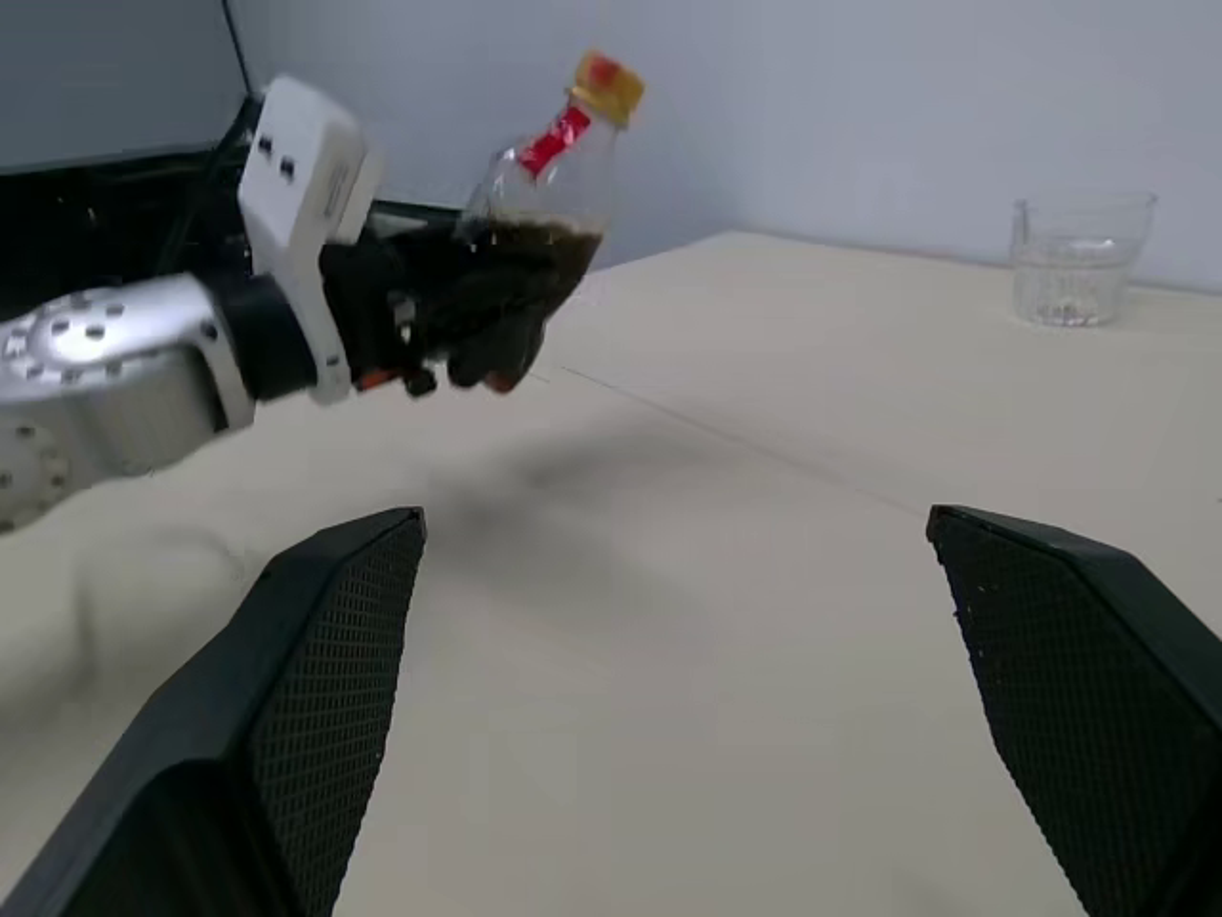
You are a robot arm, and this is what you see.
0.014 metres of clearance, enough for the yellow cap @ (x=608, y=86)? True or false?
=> False
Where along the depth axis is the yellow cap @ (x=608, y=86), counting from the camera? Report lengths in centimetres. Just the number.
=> 30.7
